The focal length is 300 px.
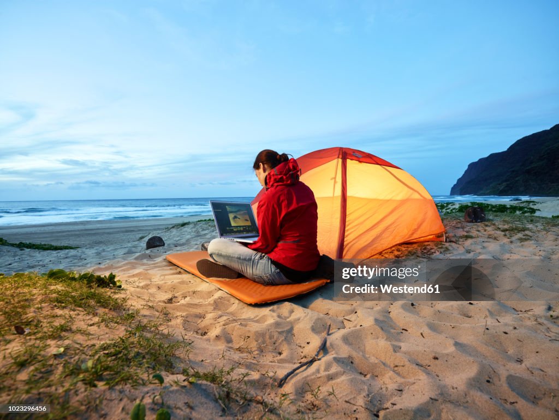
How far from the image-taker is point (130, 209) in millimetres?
28797

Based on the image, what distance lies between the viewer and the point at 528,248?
189 inches

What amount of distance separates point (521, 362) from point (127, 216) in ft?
71.6

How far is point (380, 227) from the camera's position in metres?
5.35

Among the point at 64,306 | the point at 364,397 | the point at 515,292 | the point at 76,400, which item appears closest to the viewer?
the point at 76,400

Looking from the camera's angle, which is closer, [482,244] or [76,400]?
[76,400]

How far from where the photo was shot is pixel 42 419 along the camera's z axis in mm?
1100

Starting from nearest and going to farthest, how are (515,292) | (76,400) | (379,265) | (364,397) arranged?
(76,400) → (364,397) → (515,292) → (379,265)

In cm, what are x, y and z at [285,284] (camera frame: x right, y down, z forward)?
(7, 92, 369)

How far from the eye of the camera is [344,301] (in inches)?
133

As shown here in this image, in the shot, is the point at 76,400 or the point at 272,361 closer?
the point at 76,400

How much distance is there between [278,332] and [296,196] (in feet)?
4.82

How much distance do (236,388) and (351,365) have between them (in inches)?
34.9

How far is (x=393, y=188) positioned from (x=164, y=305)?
438 centimetres

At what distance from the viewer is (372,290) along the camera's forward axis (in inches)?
145

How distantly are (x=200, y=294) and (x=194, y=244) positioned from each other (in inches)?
152

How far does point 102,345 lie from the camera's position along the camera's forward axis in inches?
62.7

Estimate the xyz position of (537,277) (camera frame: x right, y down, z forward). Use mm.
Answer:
(3089, 814, 3588)

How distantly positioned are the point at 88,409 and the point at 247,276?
262 cm

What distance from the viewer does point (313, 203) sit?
3.49 metres

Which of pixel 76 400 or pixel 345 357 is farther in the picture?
pixel 345 357

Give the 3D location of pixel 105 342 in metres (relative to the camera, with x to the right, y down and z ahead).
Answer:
(-0.94, 0.72, 1.62)

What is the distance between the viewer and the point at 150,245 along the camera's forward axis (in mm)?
6984
